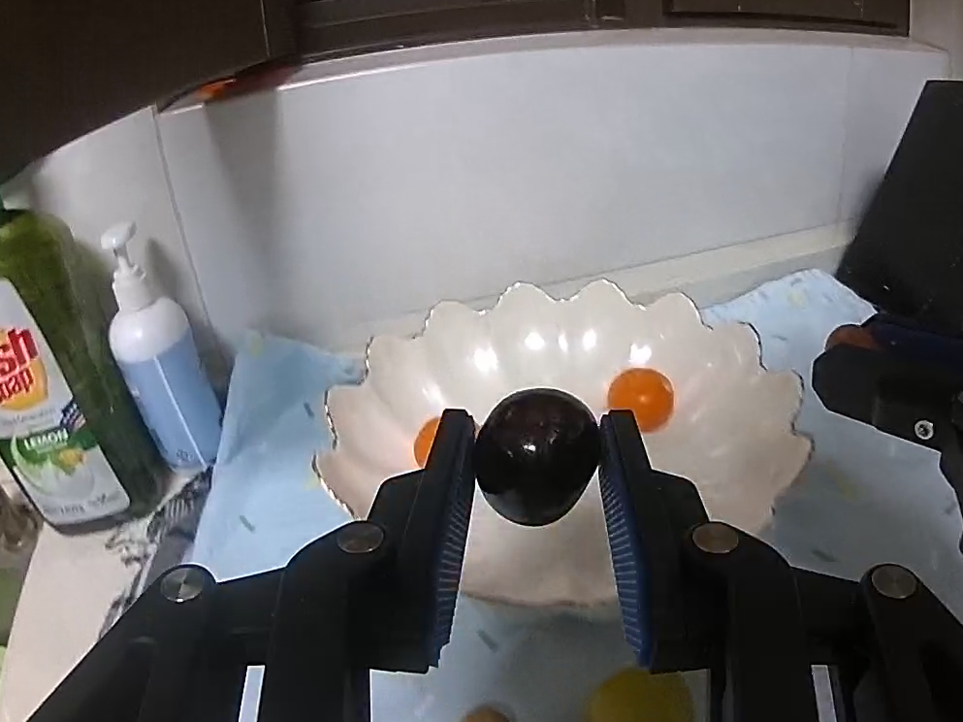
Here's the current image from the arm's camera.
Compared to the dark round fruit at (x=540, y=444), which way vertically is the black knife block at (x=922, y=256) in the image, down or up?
Up.
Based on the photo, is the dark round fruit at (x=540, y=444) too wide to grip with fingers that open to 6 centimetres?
Nope.
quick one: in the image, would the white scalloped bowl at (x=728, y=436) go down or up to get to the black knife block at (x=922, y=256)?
Up.
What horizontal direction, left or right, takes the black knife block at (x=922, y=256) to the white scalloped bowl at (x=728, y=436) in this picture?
Left.
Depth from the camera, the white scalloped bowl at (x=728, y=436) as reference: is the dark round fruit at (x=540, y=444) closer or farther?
Closer.
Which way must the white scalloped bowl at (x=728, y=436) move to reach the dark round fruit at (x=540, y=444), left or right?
Left.
